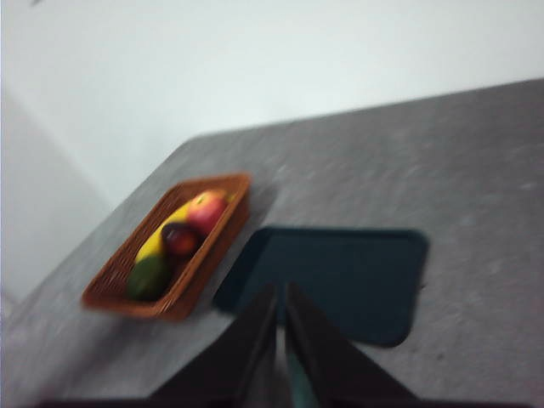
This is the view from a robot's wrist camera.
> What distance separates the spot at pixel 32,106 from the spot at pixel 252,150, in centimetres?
It's about 75.1 centimetres.
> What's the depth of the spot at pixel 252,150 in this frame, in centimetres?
The camera is 86.1 centimetres from the spot at pixel 252,150.
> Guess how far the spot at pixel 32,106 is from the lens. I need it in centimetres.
It's roughly 114.5 centimetres from the lens.
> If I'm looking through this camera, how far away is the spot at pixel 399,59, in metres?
Depth: 0.697 metres.
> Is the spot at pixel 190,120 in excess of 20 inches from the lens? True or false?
true
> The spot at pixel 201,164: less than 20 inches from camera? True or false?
false
